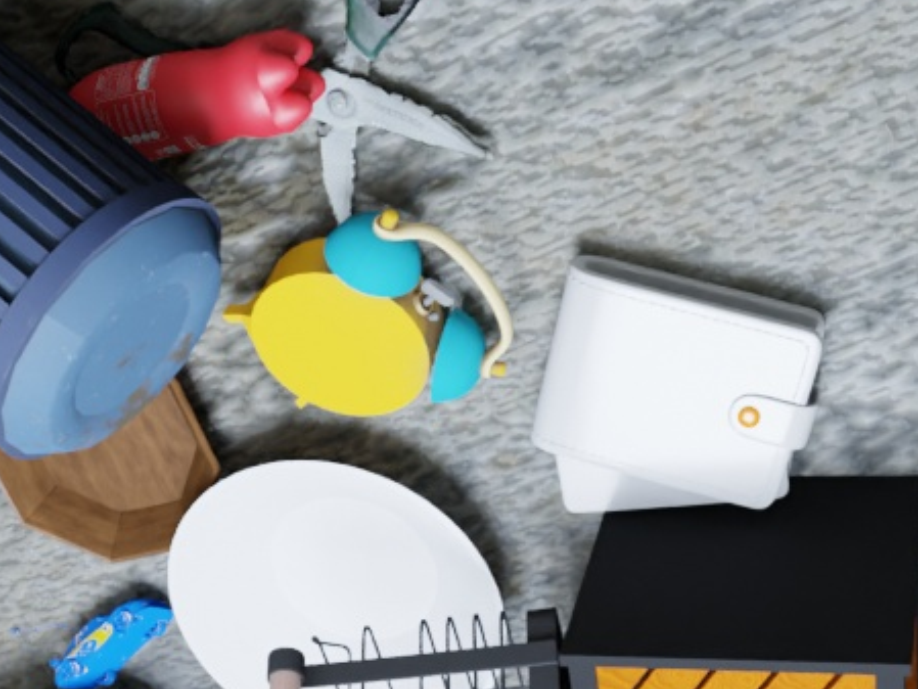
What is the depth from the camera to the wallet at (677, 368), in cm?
82.8
